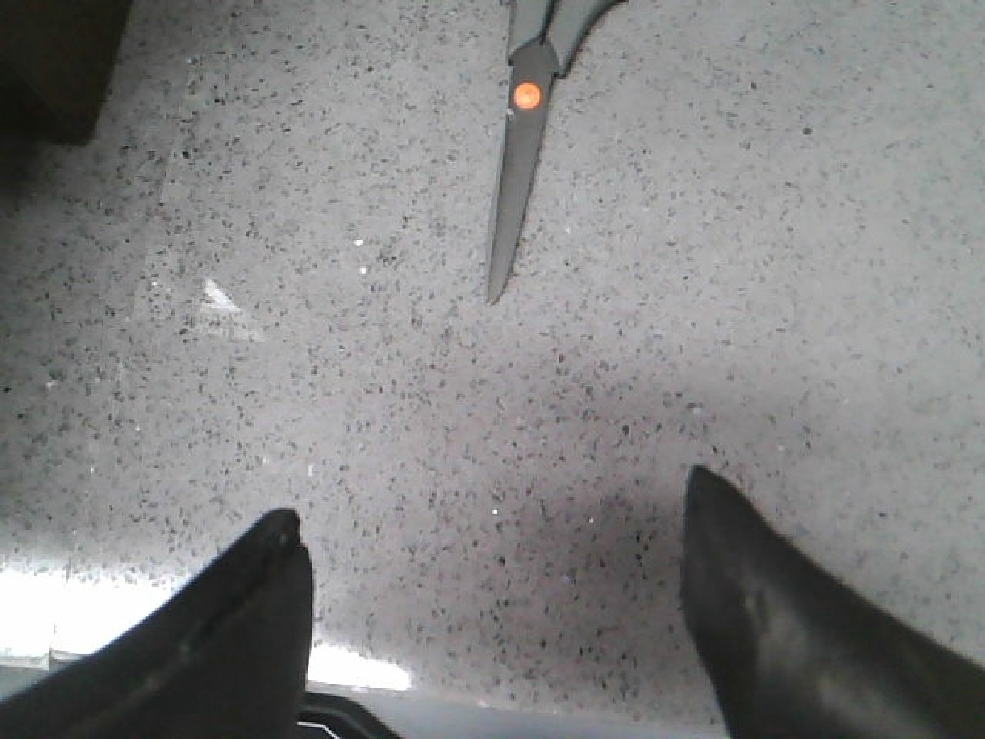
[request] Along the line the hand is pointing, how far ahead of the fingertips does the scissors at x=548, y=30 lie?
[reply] 217 millimetres forward.
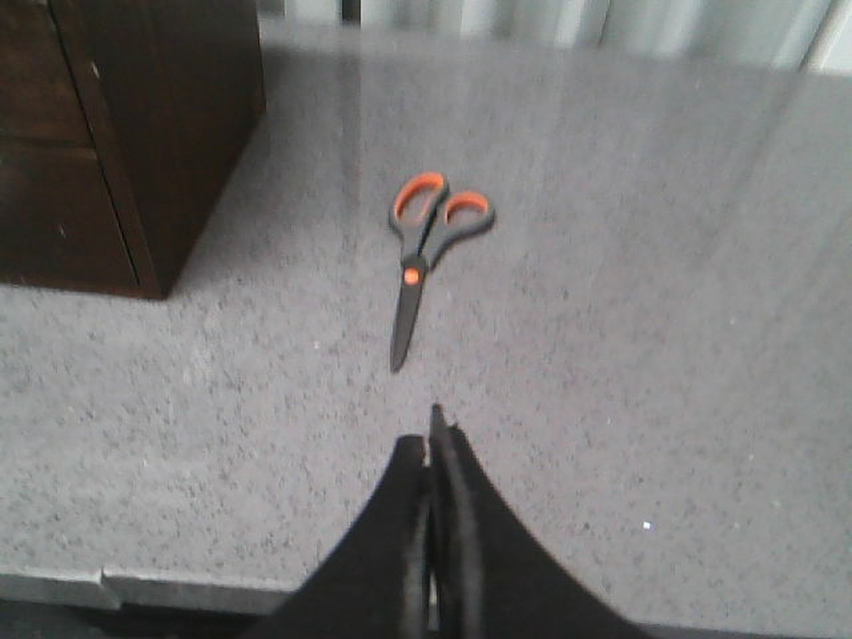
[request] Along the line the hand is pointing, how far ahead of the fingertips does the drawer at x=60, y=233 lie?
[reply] 267 millimetres forward.
